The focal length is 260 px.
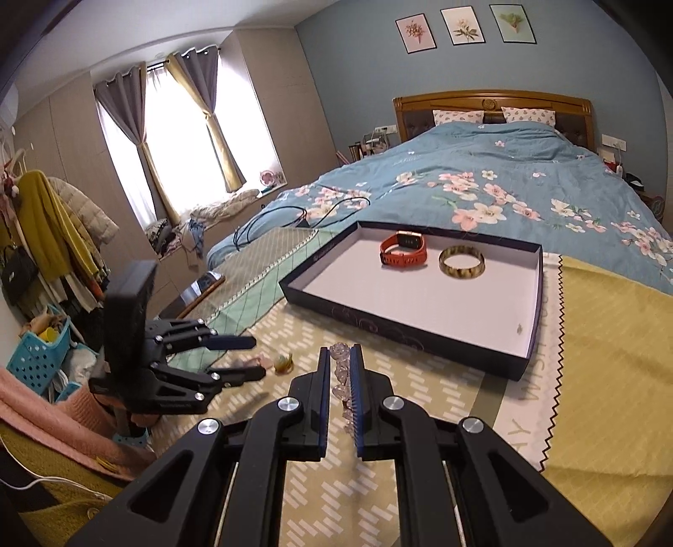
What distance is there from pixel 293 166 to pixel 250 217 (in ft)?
2.384

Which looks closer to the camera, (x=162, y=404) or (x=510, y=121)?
(x=162, y=404)

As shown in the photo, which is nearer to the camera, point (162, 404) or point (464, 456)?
point (464, 456)

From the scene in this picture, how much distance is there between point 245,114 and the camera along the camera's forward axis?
6.810ft

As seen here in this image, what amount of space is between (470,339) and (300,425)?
0.205 m

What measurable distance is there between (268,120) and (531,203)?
2414 mm

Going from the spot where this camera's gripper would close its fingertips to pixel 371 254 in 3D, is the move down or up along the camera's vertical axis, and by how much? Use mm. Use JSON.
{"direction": "up", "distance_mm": 92}

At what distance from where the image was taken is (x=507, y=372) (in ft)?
0.566

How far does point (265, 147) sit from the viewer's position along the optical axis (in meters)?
2.279

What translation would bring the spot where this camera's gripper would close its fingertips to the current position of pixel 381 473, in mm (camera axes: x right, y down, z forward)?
(30, 95, 22)

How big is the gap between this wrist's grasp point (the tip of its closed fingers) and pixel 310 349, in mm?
147

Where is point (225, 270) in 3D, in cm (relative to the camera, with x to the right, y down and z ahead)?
(-23.2, -4.4, 49.9)

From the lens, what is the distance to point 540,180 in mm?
701

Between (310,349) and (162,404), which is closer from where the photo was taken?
(162,404)

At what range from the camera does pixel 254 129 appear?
2204mm

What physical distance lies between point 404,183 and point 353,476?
841mm

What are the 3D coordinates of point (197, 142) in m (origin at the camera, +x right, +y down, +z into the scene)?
(-1.381, -1.457, 1.950)

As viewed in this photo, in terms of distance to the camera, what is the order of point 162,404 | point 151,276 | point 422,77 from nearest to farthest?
point 162,404, point 151,276, point 422,77

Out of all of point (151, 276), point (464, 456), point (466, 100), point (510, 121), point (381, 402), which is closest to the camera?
point (464, 456)

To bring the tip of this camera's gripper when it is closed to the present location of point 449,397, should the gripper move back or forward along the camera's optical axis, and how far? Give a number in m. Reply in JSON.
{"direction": "forward", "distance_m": 0.055}

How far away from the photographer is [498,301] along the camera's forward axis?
0.244m

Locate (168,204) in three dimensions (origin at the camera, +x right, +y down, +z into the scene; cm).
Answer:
(-154.5, -78.9, 188.5)

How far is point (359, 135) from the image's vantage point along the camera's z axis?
97.52 inches

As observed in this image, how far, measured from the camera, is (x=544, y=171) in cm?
76.9

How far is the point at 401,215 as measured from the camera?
600mm

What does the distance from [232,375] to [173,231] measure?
2.181m

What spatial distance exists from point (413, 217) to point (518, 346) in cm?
44.8
